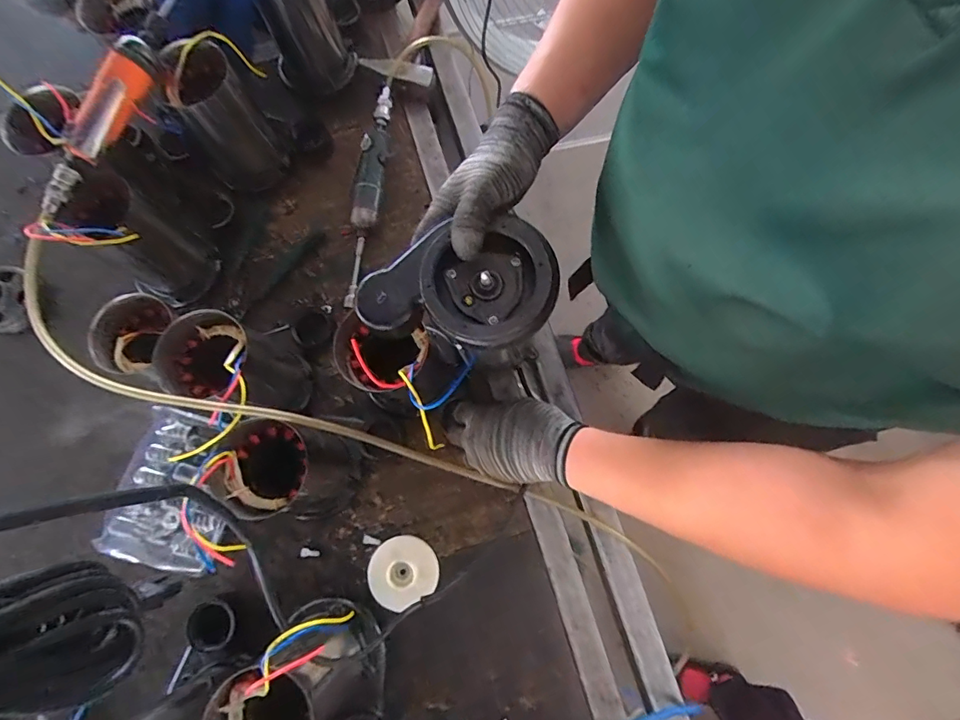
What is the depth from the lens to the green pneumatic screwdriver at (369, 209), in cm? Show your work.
Edge pixels: (383, 86), (352, 306)
True size parallel to the image plane: about 31.5 cm
Size in pixels = sqrt((383 - 352)^2 + (306 - 86)^2) = 222 px
Focal length: about 470 px
Depth = focal length * true size / size in pixels = 470 * 31.5 / 222 = 66.7 cm
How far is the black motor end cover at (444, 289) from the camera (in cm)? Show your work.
Edge pixels: (354, 297), (559, 275)
True size parallel to the image plane: about 17.6 cm
Size in pixels = sqrt((559 - 354)^2 + (297 - 275)^2) = 206 px
Depth = focal length * true size / size in pixels = 470 * 17.6 / 206 = 40.2 cm
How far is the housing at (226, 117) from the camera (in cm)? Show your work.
Edge pixels: (225, 58), (267, 190)
True size parallel to the image plane: about 18.5 cm
Size in pixels = sqrt((267 - 225)^2 + (190 - 58)^2) = 139 px
Depth = focal length * true size / size in pixels = 470 * 18.5 / 139 = 62.6 cm
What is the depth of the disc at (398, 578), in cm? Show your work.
Edge pixels: (400, 535), (400, 613)
True size parallel to the image plane: about 9.3 cm
Size in pixels = 613 - 535 = 78 px
Depth = focal length * true size / size in pixels = 470 * 9.3 / 78 = 56.0 cm
